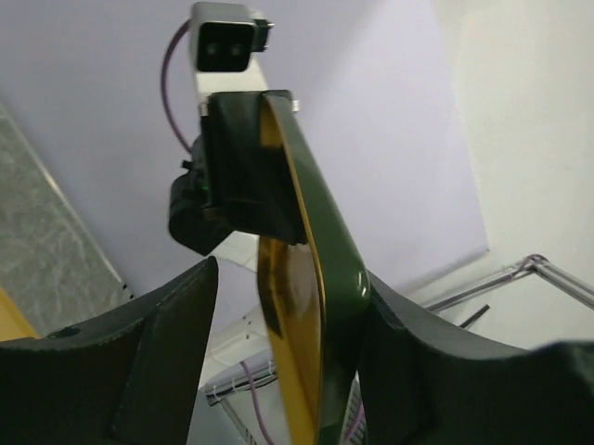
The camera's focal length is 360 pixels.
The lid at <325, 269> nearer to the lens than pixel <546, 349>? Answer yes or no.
no
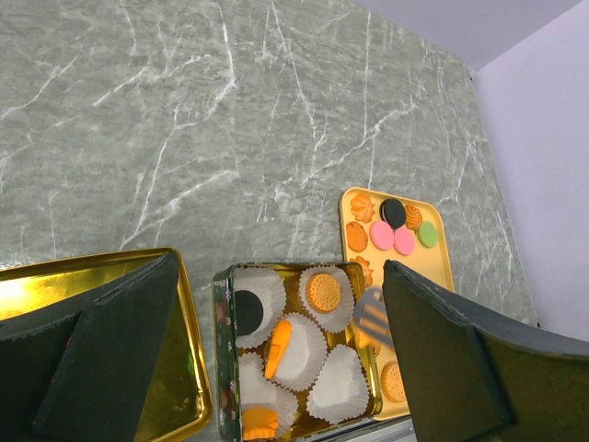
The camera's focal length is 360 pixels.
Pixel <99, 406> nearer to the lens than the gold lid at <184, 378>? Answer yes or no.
yes
